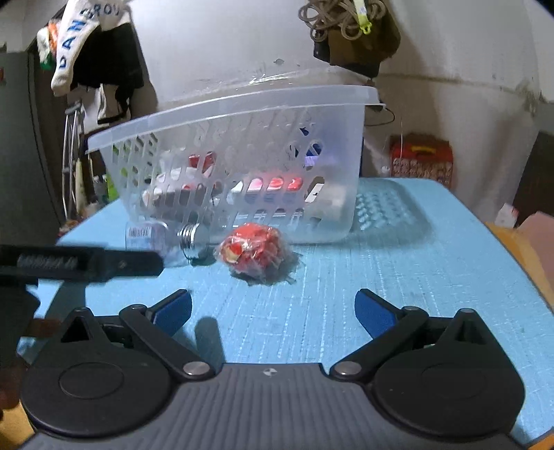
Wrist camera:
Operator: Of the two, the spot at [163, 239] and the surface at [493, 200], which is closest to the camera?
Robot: the spot at [163, 239]
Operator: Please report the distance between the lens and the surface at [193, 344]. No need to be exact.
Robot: around 138 mm
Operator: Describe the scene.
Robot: Black gripper fingers reach over a light blue tabletop holding a pale basket with items inside. In front of the basket are a small reddish rounded object and a clear cylindrical item. Behind the table is a light wall, with things hanging at the top.
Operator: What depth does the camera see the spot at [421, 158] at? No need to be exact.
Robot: around 838 mm
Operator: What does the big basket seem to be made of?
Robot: Plastic
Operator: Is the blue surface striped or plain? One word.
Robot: Plain
